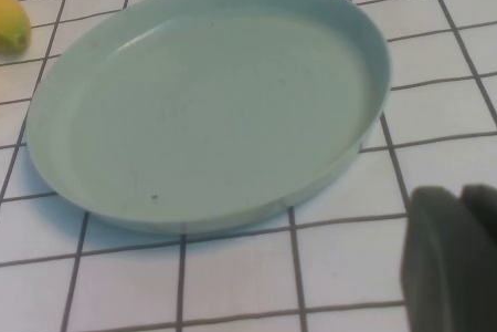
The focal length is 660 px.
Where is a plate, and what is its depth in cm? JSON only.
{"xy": [214, 102], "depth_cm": 34.3}
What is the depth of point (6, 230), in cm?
31.0
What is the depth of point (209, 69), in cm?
36.4
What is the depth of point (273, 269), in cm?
26.3
